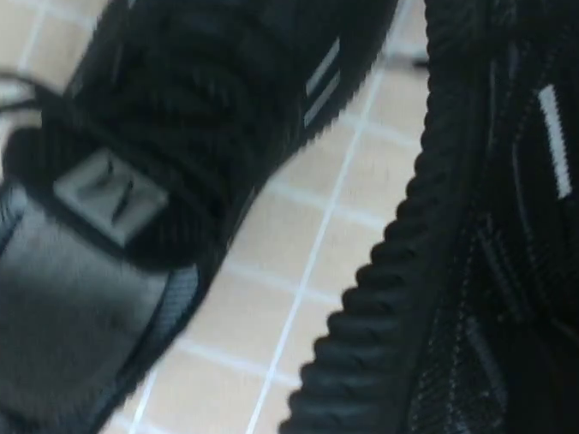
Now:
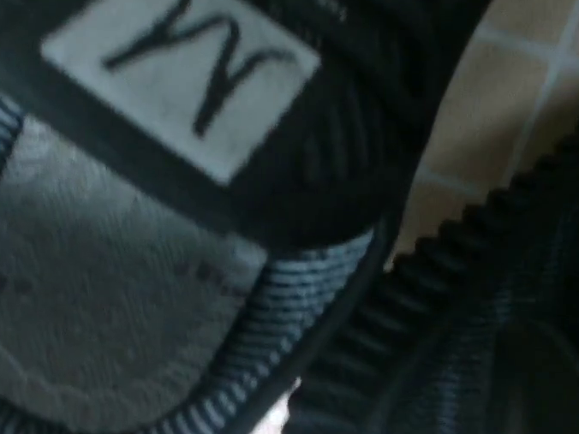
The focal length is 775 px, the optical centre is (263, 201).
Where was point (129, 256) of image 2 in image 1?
[70, 311]
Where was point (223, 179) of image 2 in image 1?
[122, 245]
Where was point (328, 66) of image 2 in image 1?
[171, 200]
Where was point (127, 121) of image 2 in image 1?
[84, 216]
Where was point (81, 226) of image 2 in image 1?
[42, 292]
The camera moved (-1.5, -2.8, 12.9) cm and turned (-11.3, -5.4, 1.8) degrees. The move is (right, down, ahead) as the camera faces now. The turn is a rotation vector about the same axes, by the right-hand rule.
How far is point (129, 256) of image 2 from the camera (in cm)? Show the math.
Match in image 1: (70, 311)
Lens distortion: small
With the camera's turn undone = (70, 311) rotated by (11.3, 5.4, -1.8) degrees = (149, 161)
Disparity in y = 161 − 256 = -95 px
Pixels from centre = 161 − 201 = -40 px
Depth = (focal length × move down − pixels from centre × move ahead) / disparity = (775 × (-2.8) − (-40) × 12.9) / (-95) = (-2170 − (-516)) / (-95) = -1654 / (-95) = 17.4 cm
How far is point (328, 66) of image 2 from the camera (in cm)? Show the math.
Match in image 1: (171, 200)
Lens distortion: small
With the camera's turn undone = (171, 200) rotated by (11.3, 5.4, -1.8) degrees = (241, 47)
Disparity in x = 241 − 328 = -87 px
Pixels from centre = 241 − 263 = -22 px
Depth = (focal length × move right − pixels from centre × move ahead) / disparity = (775 × (-1.5) − (-22) × 12.9) / (-87) = (-1162.5 − (-283.8)) / (-87) = -878.7 / (-87) = 10.1 cm
